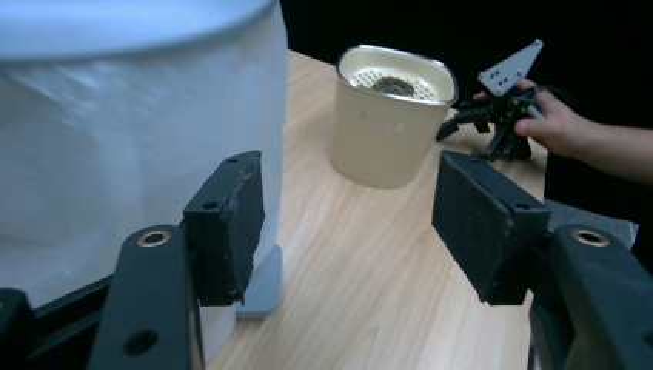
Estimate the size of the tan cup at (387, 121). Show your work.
Actual size ≈ 18.8 cm
Edges: (373, 185), (403, 53)
Apparent size = √((403 - 373)² + (185 - 53)²) = 135 px
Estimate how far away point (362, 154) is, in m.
0.408
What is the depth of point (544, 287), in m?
0.071
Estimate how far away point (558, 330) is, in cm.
6.5
